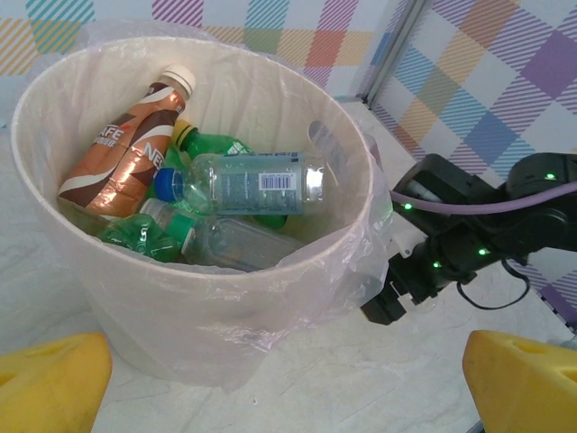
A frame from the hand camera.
**Is the bin at (179,297) less than 35 cm out from the lens?
A. No
B. Yes**
B

**Give me the range from the camera to the blue cap at (164,184).
A. 73.0 cm
B. 33.3 cm**
B

**How far from the bin at (179,297) is the blue cap at (164,184)?
A. 4.3 cm
B. 17.3 cm
C. 8.6 cm**
B

**Depth to the point at (14,394), please.
A. 3.3 cm
B. 6.2 cm
C. 1.8 cm
D. 1.0 cm**
B

